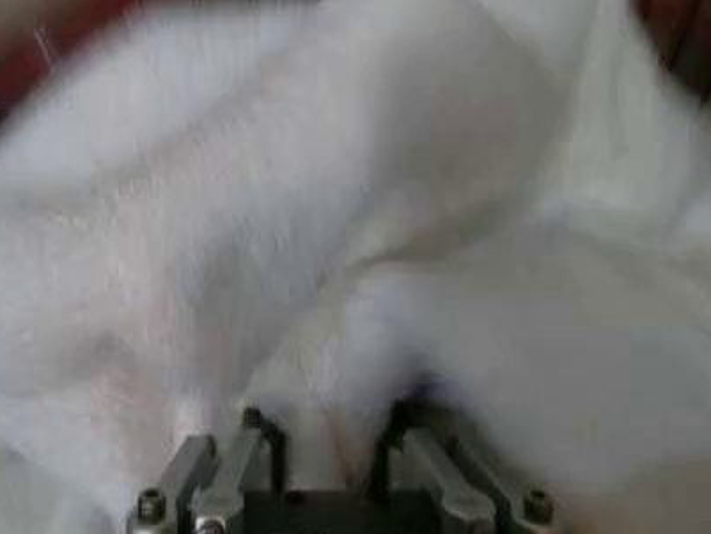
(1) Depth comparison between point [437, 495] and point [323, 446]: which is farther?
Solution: Point [323, 446].
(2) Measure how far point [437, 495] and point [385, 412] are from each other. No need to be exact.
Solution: ~4 cm.
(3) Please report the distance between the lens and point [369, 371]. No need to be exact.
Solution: ~18 cm.
